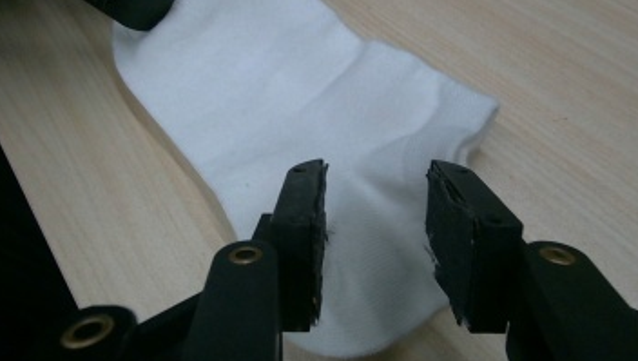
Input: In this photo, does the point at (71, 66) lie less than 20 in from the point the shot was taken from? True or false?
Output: true
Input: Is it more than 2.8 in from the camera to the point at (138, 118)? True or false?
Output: true
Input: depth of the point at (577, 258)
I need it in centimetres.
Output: 6.3 cm
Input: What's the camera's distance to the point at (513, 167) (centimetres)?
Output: 12.7 cm
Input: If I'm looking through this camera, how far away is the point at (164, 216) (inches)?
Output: 5.5 in
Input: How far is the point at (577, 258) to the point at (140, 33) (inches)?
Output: 6.7 in
